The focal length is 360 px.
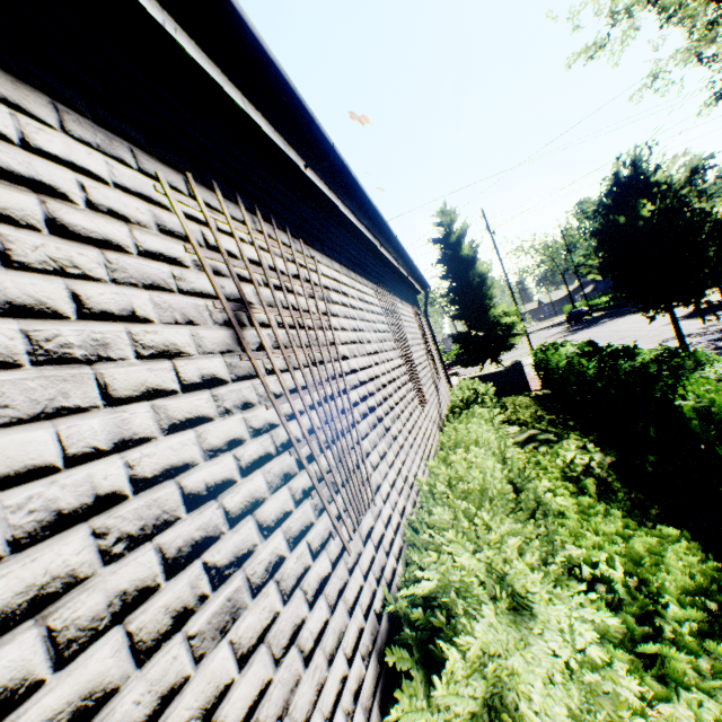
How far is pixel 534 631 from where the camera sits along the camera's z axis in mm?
1664

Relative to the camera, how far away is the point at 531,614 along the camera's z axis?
5.95 feet

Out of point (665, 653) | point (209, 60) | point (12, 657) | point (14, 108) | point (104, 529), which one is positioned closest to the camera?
point (12, 657)

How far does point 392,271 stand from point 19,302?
21.1 feet

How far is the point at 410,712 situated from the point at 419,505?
2.01 metres

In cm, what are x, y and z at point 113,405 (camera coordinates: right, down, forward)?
(-64, 11, 93)

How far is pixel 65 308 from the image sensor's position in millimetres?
900

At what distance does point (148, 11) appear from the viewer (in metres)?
1.44

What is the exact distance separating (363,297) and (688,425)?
162 inches

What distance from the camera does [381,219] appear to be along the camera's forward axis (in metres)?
4.41

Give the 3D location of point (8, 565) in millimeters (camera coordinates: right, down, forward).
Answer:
(-636, 369, 651)

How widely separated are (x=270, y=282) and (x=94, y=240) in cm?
94

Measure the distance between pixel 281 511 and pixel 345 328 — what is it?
5.96ft

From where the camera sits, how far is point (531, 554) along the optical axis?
2.19 m

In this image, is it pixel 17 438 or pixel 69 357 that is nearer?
pixel 17 438

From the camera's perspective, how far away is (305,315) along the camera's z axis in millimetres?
2254

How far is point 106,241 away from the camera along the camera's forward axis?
1.08m

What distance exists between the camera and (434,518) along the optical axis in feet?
7.41

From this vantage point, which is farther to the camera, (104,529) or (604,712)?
(604,712)

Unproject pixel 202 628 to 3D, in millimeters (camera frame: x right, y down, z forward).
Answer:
(-420, 710, 956)

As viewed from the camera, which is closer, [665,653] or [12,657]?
[12,657]

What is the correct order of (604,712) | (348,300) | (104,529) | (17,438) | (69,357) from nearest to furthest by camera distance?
1. (17,438)
2. (104,529)
3. (69,357)
4. (604,712)
5. (348,300)

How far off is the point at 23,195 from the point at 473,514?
102 inches
